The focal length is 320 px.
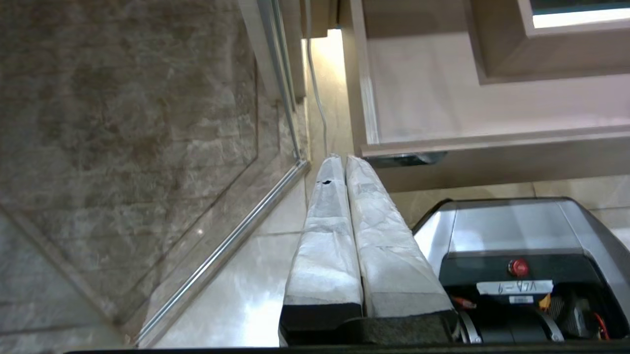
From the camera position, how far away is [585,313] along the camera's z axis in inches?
20.63

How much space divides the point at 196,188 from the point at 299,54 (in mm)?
386

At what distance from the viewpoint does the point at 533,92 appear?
55.9 centimetres

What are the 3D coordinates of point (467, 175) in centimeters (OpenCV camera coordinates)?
(22.6, -1.0, 45.3)

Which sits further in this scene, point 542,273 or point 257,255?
point 257,255

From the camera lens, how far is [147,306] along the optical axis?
0.69m

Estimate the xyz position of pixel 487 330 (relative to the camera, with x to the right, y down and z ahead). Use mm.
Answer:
(272, 227, 482)

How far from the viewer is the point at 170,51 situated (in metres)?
0.86

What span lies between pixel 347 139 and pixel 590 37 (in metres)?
0.48

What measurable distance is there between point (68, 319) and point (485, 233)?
857mm

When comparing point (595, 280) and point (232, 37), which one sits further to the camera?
point (232, 37)

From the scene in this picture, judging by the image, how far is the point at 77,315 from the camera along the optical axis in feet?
2.28

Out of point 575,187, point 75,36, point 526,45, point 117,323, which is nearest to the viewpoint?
point 526,45

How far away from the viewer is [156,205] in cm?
74.6

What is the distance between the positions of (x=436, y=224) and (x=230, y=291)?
46.3 centimetres

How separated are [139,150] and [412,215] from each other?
26.78 inches

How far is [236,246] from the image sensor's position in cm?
72.3

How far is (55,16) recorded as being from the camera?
90.2cm

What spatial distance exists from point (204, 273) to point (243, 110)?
0.41 m

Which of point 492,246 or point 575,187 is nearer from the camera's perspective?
point 492,246

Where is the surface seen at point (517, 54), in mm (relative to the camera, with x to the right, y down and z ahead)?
(330, -202, 499)

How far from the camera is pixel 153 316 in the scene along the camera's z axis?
0.68 metres

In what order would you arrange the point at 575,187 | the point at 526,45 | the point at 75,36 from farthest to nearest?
the point at 75,36, the point at 575,187, the point at 526,45
